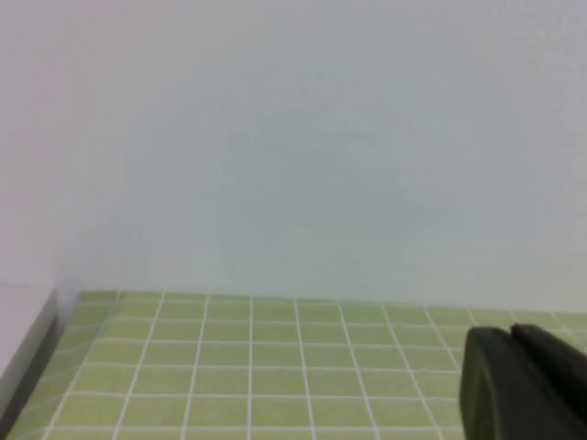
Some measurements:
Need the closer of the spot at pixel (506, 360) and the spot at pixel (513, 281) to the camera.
spot at pixel (506, 360)
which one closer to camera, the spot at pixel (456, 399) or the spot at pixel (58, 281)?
spot at pixel (456, 399)
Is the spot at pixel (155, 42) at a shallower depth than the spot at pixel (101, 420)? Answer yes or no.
no
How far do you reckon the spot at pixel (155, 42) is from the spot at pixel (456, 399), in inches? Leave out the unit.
17.5
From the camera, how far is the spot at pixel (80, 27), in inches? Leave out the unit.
21.4
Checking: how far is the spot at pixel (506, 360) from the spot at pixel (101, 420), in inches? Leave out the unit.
17.8
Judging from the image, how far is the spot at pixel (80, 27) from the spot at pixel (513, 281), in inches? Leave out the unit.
21.5
